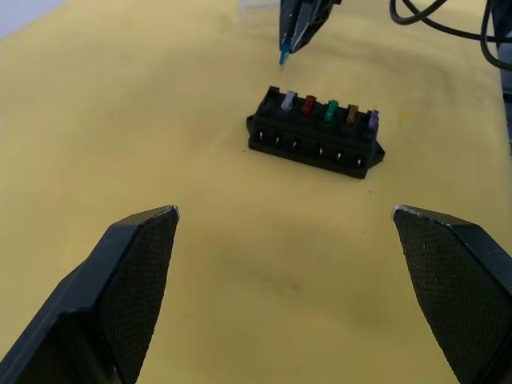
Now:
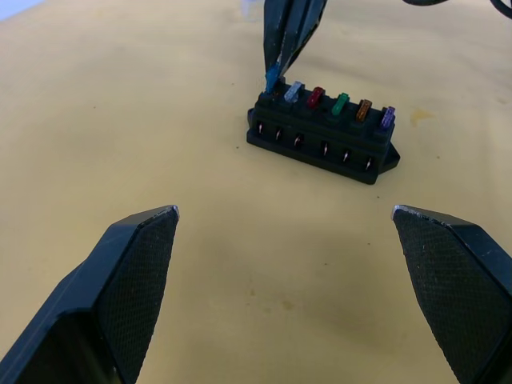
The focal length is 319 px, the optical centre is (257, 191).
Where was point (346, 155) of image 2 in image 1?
[339, 155]
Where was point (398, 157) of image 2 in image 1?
[383, 152]
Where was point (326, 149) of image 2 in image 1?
[321, 150]
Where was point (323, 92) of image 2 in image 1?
[315, 99]
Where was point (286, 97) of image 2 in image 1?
[283, 106]
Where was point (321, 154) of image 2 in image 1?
[317, 155]
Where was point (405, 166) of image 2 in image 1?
[390, 161]
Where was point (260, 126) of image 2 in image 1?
[261, 133]
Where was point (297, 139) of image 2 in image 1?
[294, 143]
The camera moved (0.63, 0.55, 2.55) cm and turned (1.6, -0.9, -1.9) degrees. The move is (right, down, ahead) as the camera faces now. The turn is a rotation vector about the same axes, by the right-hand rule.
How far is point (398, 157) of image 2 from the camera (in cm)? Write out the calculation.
Match in image 1: (383, 152)
Lens distortion: small
With the camera's turn undone = (383, 152) rotated by (-1.6, 0.9, 1.9) degrees = (390, 165)
Disparity in x = 390 - 398 = -8 px, too small to triangulate
Depth ≈ 21.9 cm
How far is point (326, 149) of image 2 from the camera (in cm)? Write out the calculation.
Match in image 1: (321, 150)
Lens distortion: small
With the camera's turn undone = (321, 150) rotated by (-1.6, 0.9, 1.9) degrees = (327, 161)
Disparity in y = 161 - 149 = 12 px
Pixels from centre = 161 - 191 = -30 px
Depth = (focal length * move down - pixels from centre * move ahead) / disparity = (319 * 0.55 - (-30) * 2.55) / 12 = (175.45 - (-76.5)) / 12 = 251.95 / 12 = 21.0 cm
